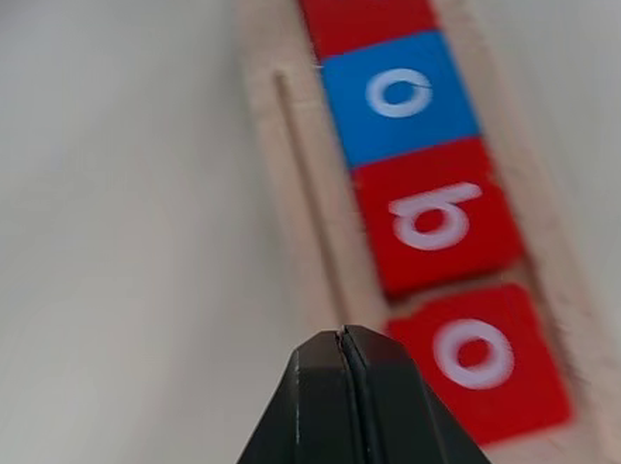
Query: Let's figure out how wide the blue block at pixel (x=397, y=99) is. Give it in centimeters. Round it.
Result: My estimate is 3cm.
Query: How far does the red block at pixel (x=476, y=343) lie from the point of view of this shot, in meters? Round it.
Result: It's about 0.11m away.
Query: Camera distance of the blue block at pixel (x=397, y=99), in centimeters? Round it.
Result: Somewhere near 12cm.
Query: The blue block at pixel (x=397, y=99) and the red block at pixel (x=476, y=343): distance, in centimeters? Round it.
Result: About 6cm.
